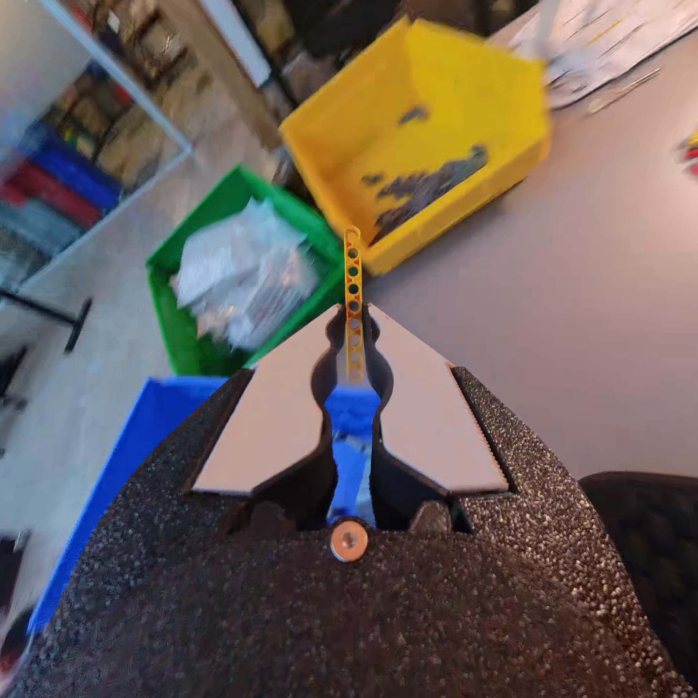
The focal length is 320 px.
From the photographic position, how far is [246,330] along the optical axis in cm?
32.1

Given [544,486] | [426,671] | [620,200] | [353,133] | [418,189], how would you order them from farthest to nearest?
[353,133]
[418,189]
[620,200]
[544,486]
[426,671]

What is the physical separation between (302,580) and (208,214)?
555 millimetres

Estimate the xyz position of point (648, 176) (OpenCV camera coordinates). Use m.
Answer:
(0.270, -0.157, 0.271)

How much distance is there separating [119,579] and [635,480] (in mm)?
256

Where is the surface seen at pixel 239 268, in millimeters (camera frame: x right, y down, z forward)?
(-138, -104, 405)

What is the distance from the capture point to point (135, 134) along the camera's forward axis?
4735 mm

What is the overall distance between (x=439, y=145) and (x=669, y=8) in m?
0.26

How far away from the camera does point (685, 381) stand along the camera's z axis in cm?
20.6

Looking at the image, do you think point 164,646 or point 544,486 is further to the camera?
point 544,486

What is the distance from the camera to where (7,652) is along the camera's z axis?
142.7cm

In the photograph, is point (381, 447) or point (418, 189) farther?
point (418, 189)

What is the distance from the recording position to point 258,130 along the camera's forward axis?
7.322 ft

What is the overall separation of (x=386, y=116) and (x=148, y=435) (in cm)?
54.7

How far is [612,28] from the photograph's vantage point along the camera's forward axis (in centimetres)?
34.0

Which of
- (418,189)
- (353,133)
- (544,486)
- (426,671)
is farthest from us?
(353,133)

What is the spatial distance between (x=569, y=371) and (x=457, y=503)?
0.775 ft

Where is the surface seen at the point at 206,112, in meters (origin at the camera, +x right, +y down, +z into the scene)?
(-1.679, -2.829, 3.731)

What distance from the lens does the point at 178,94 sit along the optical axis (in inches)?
184.58

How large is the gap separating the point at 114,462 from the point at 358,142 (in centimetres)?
53.9

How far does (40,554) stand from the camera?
166.9 cm

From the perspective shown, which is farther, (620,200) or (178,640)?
(620,200)

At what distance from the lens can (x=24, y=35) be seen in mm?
2606
